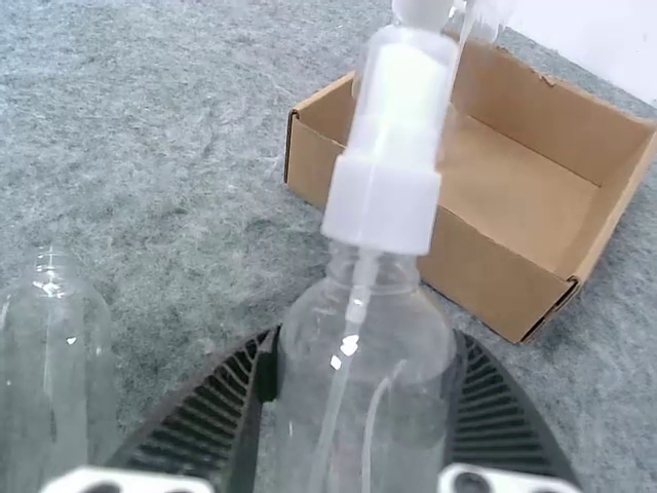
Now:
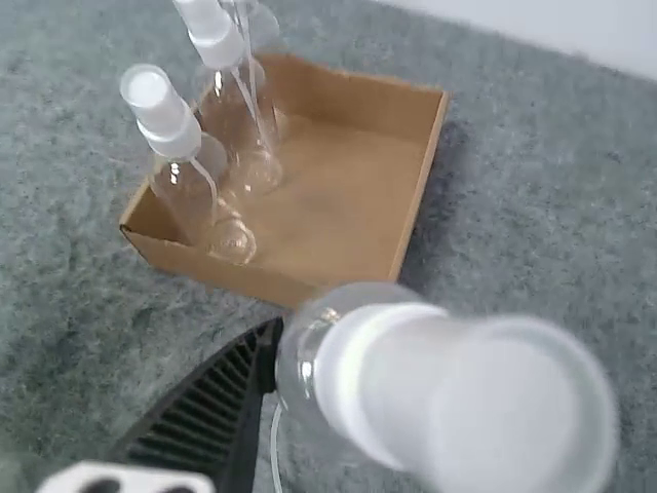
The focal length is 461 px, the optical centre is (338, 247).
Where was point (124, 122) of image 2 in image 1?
[299, 64]
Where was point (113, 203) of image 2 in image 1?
[266, 119]
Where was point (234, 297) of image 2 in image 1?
hidden
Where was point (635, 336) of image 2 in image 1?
out of view
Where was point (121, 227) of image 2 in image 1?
[293, 114]
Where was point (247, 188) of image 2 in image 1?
hidden
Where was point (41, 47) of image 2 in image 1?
out of view
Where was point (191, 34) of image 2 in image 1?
out of view
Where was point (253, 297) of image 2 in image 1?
hidden
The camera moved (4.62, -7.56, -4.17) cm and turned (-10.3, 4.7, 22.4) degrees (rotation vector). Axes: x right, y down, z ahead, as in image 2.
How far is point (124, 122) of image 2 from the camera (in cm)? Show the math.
In image 1: (299, 64)
Lens distortion: small
Corrected for the turn = (299, 64) rotated by (10.3, -4.7, -22.4) degrees = (164, -2)
Parallax in y = -2 - 122 = -124 px
Pixels from centre = -2 - 247 = -249 px
Depth = (focal length * move down - pixels from centre * move ahead) / parallax = (461 * (-7.56) - (-249) * (-4.17)) / (-124) = (-3485.16 - 1038.33) / (-124) = -4523.49 / (-124) = 36.5 cm
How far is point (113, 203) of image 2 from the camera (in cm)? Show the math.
In image 1: (266, 119)
Lens distortion: small
Corrected for the turn = (266, 119) rotated by (10.3, -4.7, -22.4) degrees = (157, 72)
Parallax in y = 72 - 203 = -131 px
Pixels from centre = 72 - 247 = -175 px
Depth = (focal length * move down - pixels from centre * move ahead) / parallax = (461 * (-7.56) - (-175) * (-4.17)) / (-131) = (-3485.16 - 729.75) / (-131) = -4214.91 / (-131) = 32.2 cm
